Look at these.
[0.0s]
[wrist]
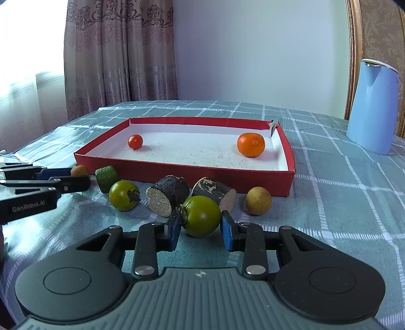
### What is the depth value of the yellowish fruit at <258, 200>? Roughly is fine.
Estimated at 17 centimetres.

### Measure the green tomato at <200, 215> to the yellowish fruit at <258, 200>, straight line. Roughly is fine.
That's roughly 7 centimetres.

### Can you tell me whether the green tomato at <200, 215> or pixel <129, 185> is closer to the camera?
Pretty sure it's the green tomato at <200, 215>.

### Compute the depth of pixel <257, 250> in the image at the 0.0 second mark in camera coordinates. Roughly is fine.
The depth is 7 centimetres.

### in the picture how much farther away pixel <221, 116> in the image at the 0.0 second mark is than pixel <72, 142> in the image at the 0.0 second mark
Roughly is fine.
Looks like 11 centimetres.

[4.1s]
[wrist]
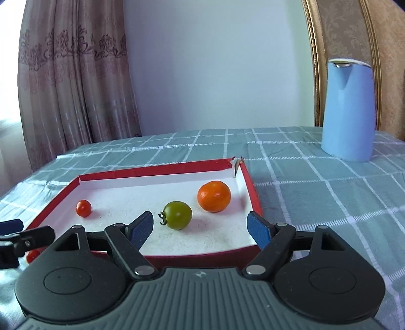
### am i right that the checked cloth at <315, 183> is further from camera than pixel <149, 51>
no

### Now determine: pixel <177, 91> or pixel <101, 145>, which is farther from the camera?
Pixel <177, 91> sits farther back.

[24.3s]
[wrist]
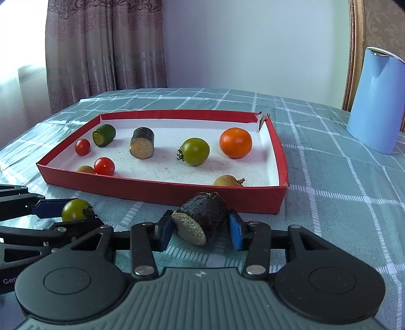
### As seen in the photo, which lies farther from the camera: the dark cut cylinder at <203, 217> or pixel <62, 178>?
It's pixel <62, 178>.

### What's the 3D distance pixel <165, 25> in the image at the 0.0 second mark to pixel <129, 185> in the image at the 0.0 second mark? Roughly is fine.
About 147 centimetres apart.

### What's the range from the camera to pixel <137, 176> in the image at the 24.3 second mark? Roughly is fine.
22 centimetres, roughly.

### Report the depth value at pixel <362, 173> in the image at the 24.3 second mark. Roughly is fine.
Pixel <362, 173> in the image at the 24.3 second mark sits about 22 centimetres away.

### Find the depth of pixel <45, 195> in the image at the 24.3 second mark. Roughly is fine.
Somewhere near 19 centimetres.

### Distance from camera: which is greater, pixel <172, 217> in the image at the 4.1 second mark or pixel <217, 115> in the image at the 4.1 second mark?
It's pixel <217, 115> in the image at the 4.1 second mark.

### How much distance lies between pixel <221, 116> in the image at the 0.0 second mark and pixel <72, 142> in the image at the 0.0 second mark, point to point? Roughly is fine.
That's roughly 40 centimetres.

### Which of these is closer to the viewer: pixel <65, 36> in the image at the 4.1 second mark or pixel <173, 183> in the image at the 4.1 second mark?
That's pixel <173, 183> in the image at the 4.1 second mark.

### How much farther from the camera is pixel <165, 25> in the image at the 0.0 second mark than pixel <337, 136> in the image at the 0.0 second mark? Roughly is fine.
74 centimetres, approximately.

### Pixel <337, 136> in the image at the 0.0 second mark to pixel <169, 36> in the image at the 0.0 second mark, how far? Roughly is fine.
They're about 135 centimetres apart.

